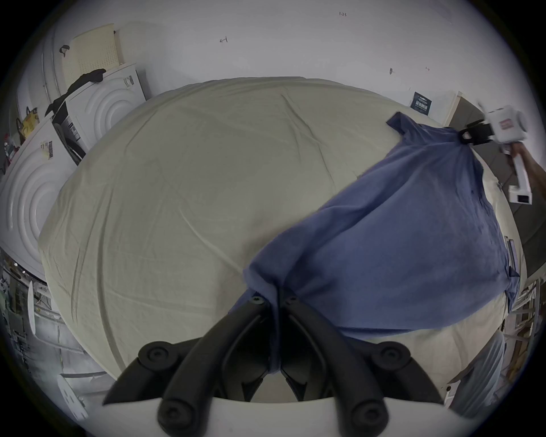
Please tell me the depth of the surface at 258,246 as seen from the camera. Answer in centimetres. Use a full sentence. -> The camera sees the surface at 258,246 at a depth of 14.6 cm.
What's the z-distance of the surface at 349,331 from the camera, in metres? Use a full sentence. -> The depth of the surface at 349,331 is 0.104 m.
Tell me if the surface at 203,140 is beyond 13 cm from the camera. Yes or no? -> yes
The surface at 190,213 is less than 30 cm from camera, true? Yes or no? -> yes
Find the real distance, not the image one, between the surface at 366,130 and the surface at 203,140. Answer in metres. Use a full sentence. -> The surface at 366,130 and the surface at 203,140 are 0.325 m apart.
